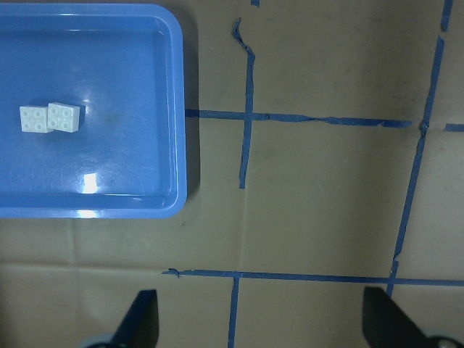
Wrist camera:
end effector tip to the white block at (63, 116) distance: 37.4 centimetres
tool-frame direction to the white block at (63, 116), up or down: up
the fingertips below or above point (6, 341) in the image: above
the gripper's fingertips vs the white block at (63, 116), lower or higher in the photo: lower
